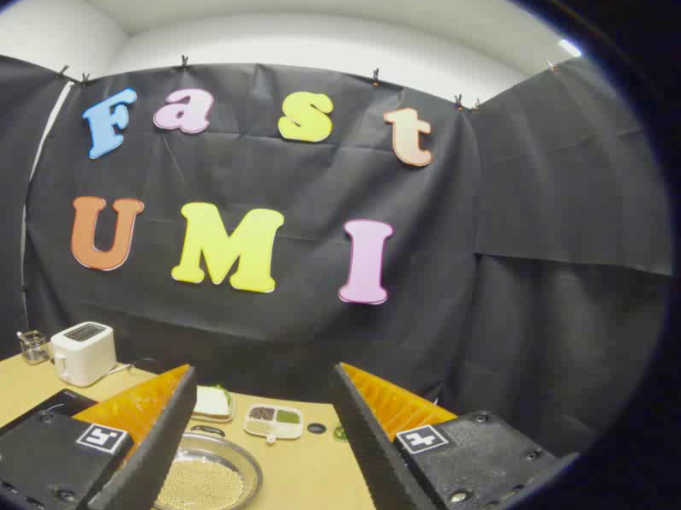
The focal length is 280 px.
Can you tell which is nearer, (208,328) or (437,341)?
(208,328)

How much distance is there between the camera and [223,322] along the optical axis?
838 millimetres

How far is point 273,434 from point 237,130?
1133 mm

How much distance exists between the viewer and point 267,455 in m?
0.470

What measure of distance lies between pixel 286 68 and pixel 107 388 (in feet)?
4.976

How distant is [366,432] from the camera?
8.4 centimetres

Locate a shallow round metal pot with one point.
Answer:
(212, 482)

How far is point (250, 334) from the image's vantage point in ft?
2.819

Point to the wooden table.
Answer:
(312,489)

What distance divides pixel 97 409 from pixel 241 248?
861mm

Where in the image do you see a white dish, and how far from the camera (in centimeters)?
(212, 402), 58.6 centimeters

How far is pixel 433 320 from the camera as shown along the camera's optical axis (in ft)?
3.259

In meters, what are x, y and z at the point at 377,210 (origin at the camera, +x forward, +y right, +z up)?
(0.973, 0.137, 0.176)

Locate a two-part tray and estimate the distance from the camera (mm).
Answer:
(272,420), 606 mm

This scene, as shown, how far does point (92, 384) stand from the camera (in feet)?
1.498

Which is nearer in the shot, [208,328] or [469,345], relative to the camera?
[208,328]

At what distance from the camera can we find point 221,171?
0.874 metres

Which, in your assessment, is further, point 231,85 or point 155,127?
point 231,85

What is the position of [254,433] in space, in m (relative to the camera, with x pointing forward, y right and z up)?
(0.534, -0.178, -0.511)

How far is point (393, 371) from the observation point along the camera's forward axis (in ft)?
3.179

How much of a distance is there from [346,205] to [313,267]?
0.269 metres

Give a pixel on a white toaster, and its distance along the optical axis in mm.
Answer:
(83, 352), 441 mm

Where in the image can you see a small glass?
(32, 346)
